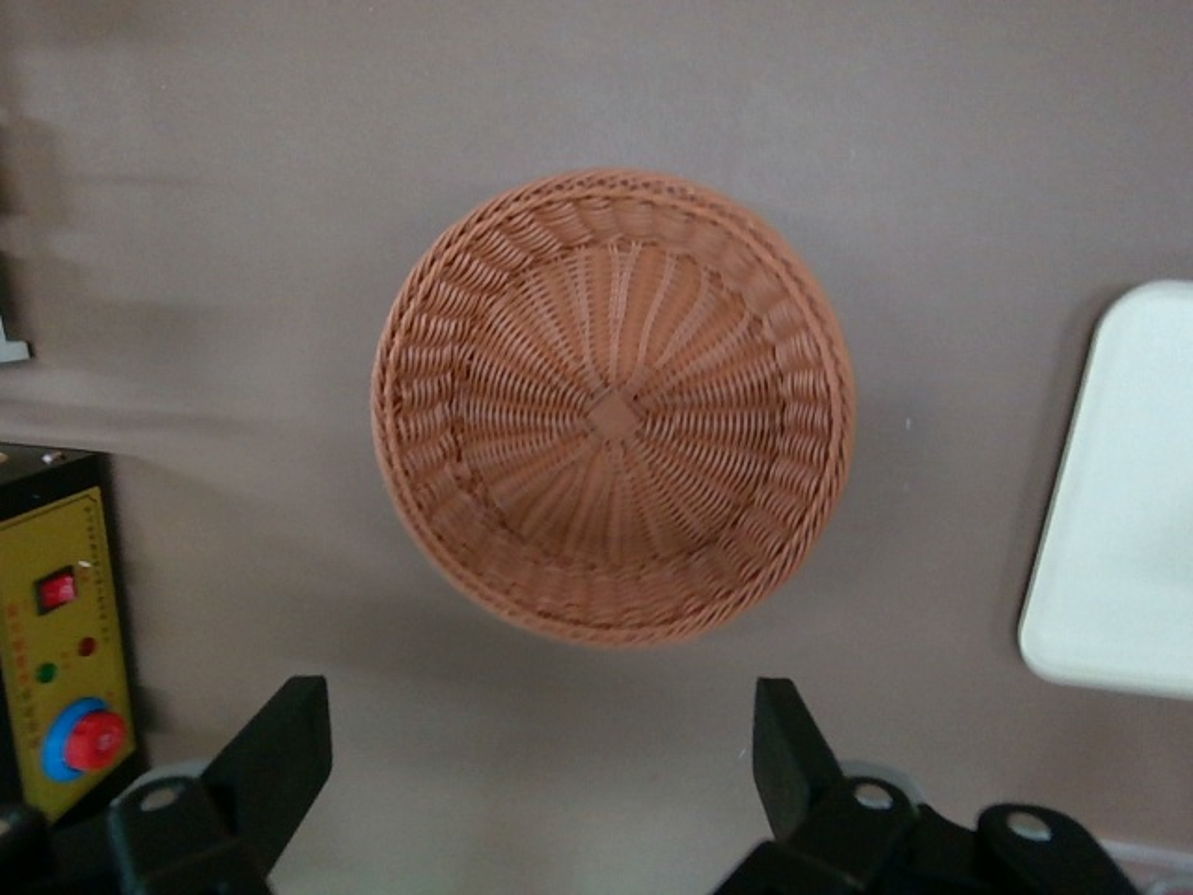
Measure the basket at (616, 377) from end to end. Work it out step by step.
Physical span ≈ 28.9 cm
Edge pixels: (373, 408), (852, 408)
Span in the image = 852 - 373 = 479 px
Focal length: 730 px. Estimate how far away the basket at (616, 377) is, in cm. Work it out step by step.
Distance from the camera = focal length * physical span / span in the image = 730 * 28.9 / 479 = 44.0 cm
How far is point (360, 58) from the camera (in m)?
0.451
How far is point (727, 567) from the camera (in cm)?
47.0
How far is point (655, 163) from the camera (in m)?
0.446
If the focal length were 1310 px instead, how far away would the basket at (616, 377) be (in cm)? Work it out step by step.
Distance from the camera = focal length * physical span / span in the image = 1310 * 28.9 / 479 = 79.0 cm
